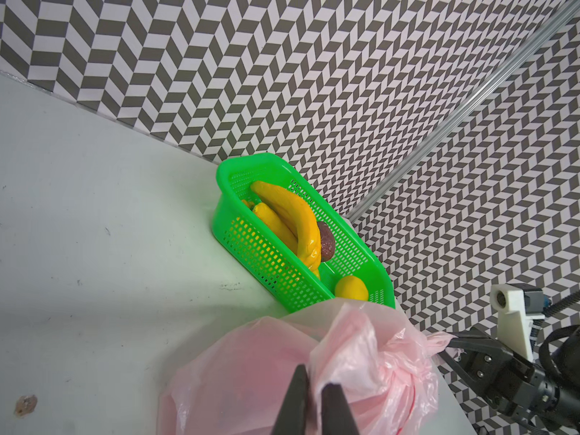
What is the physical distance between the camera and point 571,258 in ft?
1.75

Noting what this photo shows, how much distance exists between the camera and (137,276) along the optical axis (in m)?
0.28

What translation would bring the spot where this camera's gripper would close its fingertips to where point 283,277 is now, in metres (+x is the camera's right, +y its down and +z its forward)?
(-0.014, 0.028, 0.275)

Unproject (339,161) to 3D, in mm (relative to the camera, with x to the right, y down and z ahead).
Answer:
(153, -153, 730)

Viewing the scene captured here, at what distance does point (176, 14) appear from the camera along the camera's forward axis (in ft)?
1.29

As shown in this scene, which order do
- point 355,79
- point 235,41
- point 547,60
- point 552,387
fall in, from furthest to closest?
point 547,60 → point 355,79 → point 235,41 → point 552,387

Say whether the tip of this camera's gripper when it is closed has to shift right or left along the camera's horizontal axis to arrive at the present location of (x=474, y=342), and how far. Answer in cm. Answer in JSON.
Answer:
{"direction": "right", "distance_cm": 22.6}

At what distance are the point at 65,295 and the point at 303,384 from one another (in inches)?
10.23

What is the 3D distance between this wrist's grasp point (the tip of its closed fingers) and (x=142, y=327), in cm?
22.8

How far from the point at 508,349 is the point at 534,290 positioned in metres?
0.08

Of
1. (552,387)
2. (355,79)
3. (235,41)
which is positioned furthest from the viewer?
(355,79)

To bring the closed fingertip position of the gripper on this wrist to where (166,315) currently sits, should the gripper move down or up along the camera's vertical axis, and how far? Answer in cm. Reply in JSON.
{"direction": "down", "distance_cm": 4.5}

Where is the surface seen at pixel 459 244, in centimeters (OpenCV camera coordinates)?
(52.4, 7.6, 70.7)

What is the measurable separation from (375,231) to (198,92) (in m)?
0.70

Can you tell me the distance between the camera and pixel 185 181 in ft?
1.46

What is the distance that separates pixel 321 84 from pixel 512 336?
0.53 metres

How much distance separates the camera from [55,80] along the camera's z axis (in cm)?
39.9

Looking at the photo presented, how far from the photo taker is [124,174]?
1.214 feet

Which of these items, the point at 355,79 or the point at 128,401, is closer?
the point at 128,401

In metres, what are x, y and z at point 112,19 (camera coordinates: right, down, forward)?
(-0.240, -0.251, 0.377)

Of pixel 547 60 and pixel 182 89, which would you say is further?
pixel 547 60

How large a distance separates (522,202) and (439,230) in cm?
21.6

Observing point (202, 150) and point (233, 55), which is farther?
point (202, 150)

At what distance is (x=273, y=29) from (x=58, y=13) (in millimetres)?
288

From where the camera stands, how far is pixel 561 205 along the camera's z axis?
56.9 cm

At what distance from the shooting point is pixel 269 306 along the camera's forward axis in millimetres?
378

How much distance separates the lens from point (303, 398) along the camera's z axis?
69 millimetres
